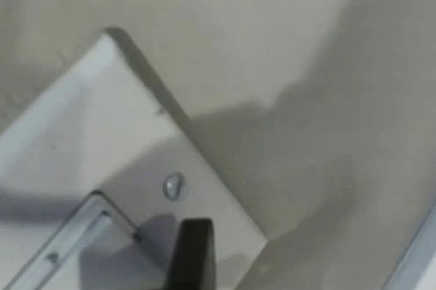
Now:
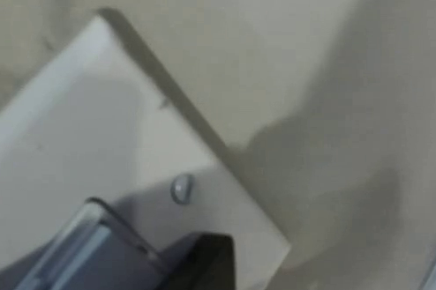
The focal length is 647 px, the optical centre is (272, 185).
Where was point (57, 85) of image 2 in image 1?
[69, 93]
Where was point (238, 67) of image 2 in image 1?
[226, 81]
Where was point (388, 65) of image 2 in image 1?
[361, 82]
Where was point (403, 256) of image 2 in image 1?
[370, 254]
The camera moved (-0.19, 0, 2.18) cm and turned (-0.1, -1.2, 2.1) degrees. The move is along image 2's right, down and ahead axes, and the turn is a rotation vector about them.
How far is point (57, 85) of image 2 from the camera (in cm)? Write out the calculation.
Same point in image 1: (69, 93)
Lens distortion: small
With the camera's turn undone = (69, 93) rotated by (0.1, 1.2, -2.1) degrees = (81, 100)
Disparity in x = 81 − 57 = 24 px
Pixels from centre = 81 − 272 = -191 px
Depth = (focal length × move right − pixels from centre × move ahead) ÷ disparity = (647 × (-0.19) − (-191) × 2.18) ÷ 24 = (-122.93 − (-416.38)) ÷ 24 = 293.45 ÷ 24 = 12.2 cm
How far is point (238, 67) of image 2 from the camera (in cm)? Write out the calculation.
Same point in image 1: (226, 81)
Lens distortion: small
With the camera's turn undone = (226, 81) rotated by (0.1, 1.2, -2.1) degrees = (236, 81)
Disparity in y = 81 − 67 = 14 px
Pixels from centre = 81 − 185 = -104 px
Depth = (focal length × move down − pixels from centre × move ahead) ÷ disparity = (647 × 0 − (-104) × 2.18) ÷ 14 = (0 − (-226.72)) ÷ 14 = 226.72 ÷ 14 = 16.2 cm
